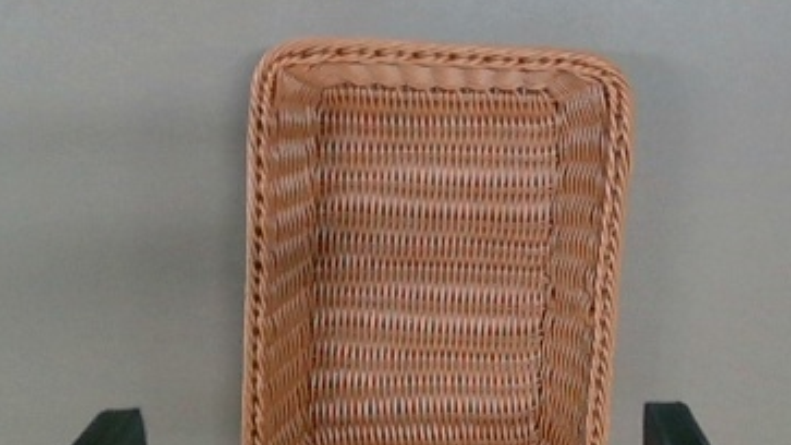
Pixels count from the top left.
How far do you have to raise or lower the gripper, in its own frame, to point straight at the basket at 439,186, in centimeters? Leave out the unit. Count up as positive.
-4.1
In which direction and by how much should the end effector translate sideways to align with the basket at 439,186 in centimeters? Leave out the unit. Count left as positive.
-0.6
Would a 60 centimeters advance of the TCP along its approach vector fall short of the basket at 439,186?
Nope.
